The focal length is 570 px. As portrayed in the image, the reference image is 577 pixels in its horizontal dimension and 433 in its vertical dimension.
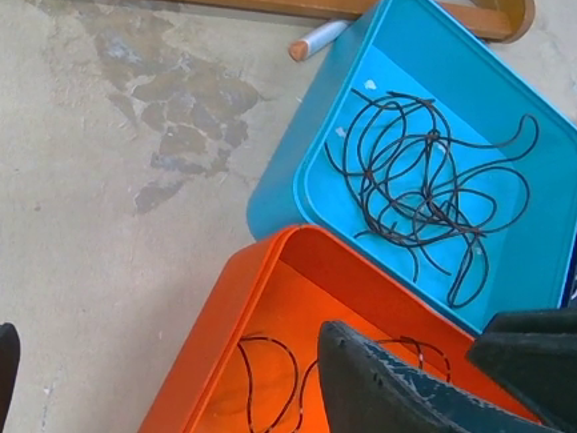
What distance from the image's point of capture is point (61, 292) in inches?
10.67

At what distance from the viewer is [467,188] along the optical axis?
439 millimetres

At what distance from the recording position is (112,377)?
0.897 ft

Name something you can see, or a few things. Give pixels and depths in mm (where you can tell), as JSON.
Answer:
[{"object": "orange tray", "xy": [215, 353], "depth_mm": 255}, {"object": "cables", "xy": [423, 173]}, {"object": "teal tray", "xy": [280, 181], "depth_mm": 316}]

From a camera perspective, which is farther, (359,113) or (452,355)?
(359,113)

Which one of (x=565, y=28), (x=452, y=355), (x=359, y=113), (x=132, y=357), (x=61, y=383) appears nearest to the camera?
(x=61, y=383)

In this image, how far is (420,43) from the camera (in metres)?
0.42

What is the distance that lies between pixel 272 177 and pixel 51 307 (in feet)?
0.47

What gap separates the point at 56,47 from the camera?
0.30 m

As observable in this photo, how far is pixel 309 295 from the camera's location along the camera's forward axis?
13.54 inches

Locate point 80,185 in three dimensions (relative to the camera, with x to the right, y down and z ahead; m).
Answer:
(-0.110, -0.016, 0.291)

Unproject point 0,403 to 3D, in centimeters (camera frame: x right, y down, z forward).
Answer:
(-6.7, 4.4, 12.4)

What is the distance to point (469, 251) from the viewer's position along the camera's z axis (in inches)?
15.25

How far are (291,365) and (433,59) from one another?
23.6 centimetres

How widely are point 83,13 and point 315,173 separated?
16.9cm

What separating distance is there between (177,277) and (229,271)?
0.094 ft

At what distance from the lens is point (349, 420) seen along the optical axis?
0.12 m

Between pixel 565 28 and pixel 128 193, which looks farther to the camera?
pixel 565 28
